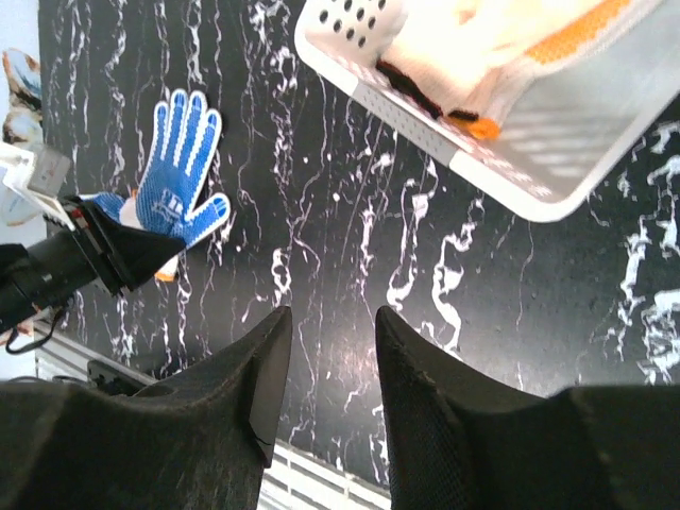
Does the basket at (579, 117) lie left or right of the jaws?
right

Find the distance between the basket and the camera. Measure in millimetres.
259 mm

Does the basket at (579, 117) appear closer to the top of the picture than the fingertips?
yes

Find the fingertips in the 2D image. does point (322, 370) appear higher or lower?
lower

